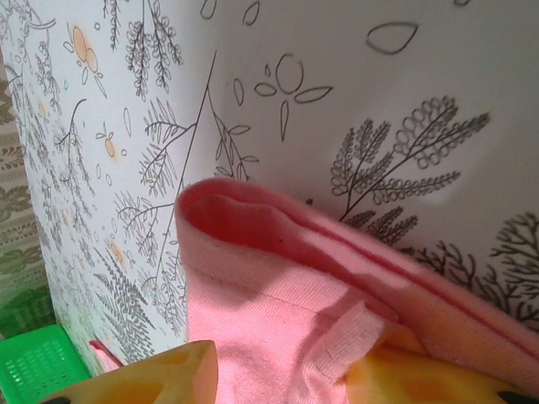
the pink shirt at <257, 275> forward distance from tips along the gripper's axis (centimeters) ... 0.6
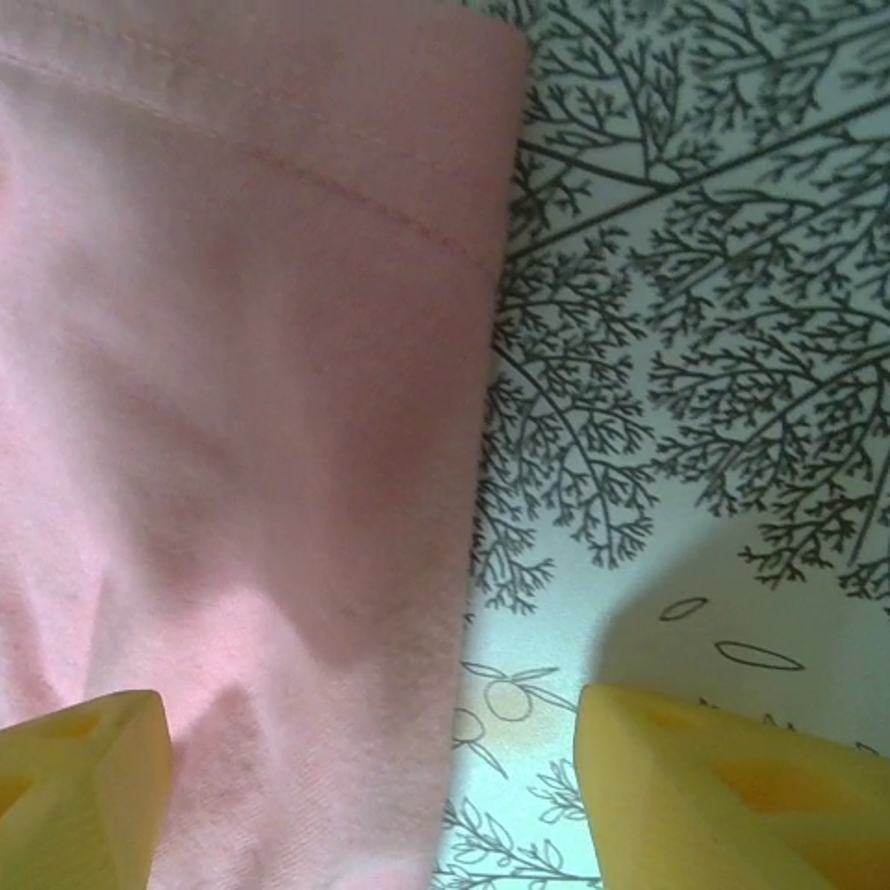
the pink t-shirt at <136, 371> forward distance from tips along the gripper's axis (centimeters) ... 3.0
